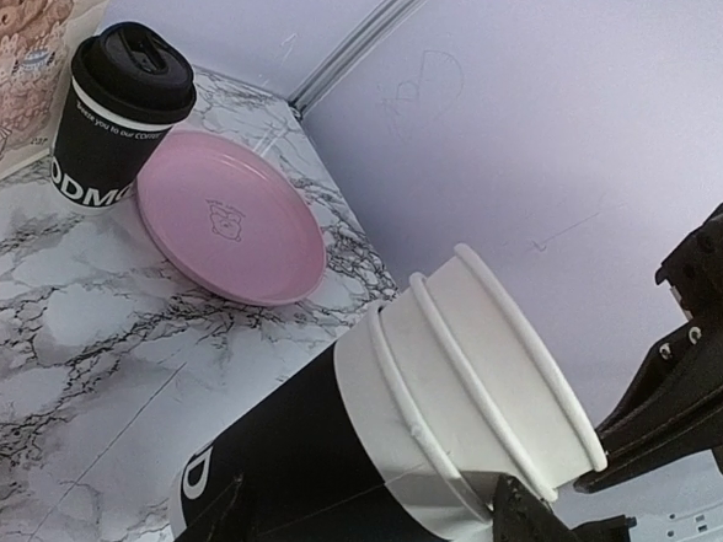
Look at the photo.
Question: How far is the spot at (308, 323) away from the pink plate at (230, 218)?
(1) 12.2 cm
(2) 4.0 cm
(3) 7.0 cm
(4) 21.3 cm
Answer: (1) 12.2 cm

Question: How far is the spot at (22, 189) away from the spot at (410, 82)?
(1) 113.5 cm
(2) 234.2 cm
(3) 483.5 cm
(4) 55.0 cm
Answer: (4) 55.0 cm

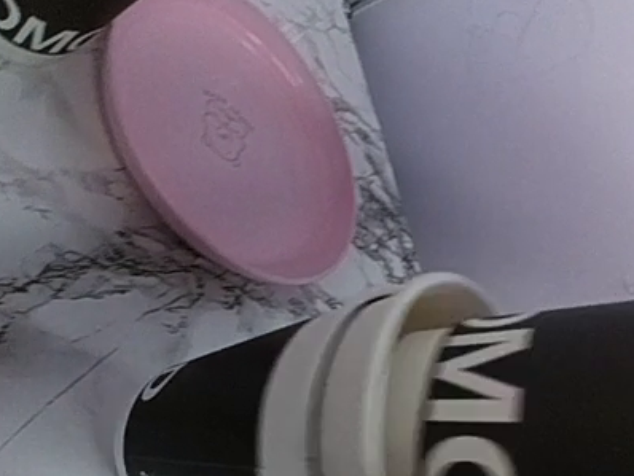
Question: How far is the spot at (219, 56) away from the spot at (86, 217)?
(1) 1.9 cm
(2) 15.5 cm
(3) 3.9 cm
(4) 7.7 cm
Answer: (2) 15.5 cm

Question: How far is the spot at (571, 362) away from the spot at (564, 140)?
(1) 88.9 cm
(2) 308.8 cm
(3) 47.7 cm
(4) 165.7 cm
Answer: (3) 47.7 cm

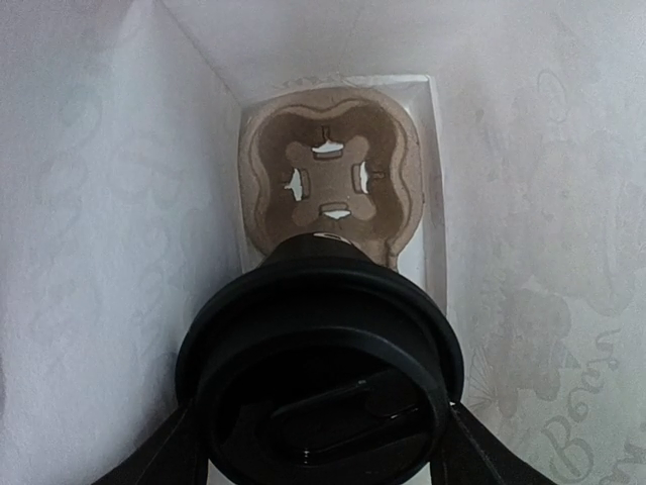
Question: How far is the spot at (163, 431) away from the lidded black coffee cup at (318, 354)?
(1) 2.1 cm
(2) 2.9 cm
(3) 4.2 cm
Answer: (3) 4.2 cm

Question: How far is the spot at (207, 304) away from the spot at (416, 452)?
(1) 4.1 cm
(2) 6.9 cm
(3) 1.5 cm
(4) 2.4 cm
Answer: (2) 6.9 cm

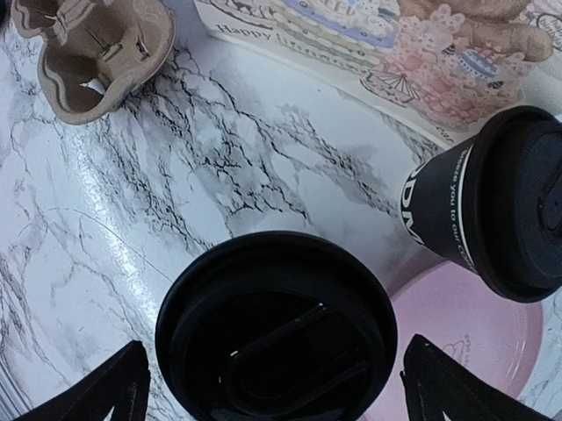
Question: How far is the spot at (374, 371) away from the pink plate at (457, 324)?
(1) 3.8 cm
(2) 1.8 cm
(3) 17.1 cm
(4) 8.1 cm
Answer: (3) 17.1 cm

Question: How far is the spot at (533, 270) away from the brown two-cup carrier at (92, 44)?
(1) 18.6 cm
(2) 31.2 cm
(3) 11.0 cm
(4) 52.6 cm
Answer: (2) 31.2 cm

